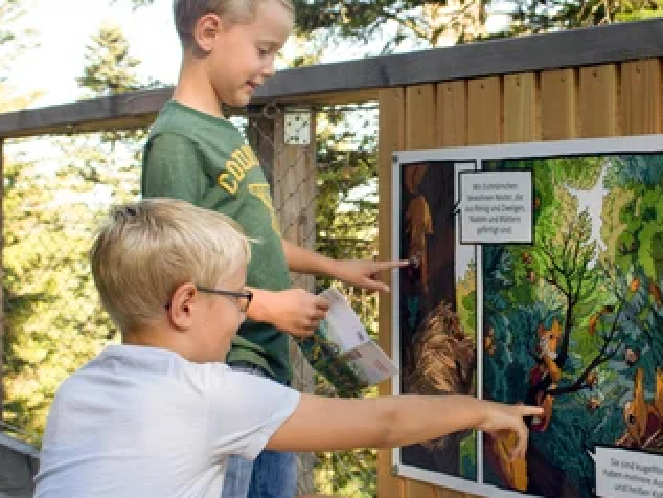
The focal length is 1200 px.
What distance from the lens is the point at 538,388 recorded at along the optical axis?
2.42 metres

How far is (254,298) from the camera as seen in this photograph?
82.6 inches

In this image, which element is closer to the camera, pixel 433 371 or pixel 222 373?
pixel 222 373

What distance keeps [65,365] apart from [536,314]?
13.1 metres

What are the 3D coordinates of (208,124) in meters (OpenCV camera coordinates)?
(-0.24, -0.24, 2.36)

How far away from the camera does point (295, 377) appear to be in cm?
330

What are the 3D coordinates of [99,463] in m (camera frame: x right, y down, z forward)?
(-0.33, 0.31, 1.76)

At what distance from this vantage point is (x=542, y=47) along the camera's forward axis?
2.41m

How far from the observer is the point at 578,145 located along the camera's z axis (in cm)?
233

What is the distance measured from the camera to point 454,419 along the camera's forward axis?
1971mm

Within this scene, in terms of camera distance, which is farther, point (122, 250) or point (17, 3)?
point (17, 3)

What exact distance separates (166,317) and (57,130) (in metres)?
2.72

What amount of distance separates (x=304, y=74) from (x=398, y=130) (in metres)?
0.41

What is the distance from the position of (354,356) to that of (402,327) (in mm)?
354

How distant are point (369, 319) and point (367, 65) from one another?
9.54 ft

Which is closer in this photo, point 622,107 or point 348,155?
point 622,107

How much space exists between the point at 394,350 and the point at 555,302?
50 centimetres

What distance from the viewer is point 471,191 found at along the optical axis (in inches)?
101

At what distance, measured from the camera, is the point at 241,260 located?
1.91 metres

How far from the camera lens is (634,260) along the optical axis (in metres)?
2.22

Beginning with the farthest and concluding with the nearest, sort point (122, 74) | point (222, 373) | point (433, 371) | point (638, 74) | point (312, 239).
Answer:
point (122, 74) > point (312, 239) > point (433, 371) > point (638, 74) > point (222, 373)

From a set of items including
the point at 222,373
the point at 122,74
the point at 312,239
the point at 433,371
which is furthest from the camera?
the point at 122,74

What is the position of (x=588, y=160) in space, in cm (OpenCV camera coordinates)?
(50, -17, 231)
